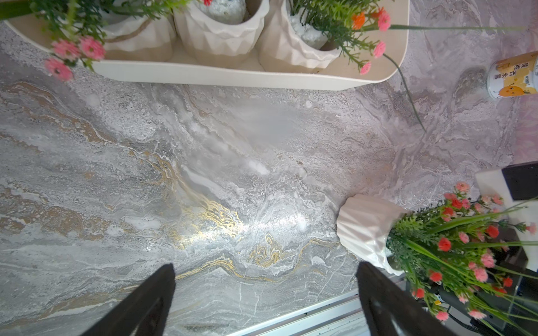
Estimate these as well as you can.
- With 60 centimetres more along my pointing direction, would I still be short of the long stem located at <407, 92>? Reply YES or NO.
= NO
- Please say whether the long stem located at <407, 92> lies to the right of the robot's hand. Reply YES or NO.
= YES
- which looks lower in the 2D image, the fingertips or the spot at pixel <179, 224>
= the fingertips
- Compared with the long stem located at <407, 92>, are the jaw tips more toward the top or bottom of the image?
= bottom
